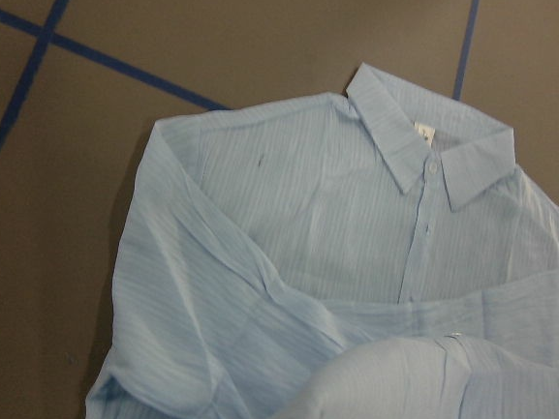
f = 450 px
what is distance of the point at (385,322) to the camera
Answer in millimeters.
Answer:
I'd say 443 mm.
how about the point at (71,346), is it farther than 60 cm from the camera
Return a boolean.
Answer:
False
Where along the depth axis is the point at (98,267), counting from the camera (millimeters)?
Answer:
I'd say 363 mm.
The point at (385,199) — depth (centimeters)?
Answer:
The point at (385,199) sits about 45.8 cm away.
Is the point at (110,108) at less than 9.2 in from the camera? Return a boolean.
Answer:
False
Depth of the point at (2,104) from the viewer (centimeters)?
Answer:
Roughly 35.3 cm.
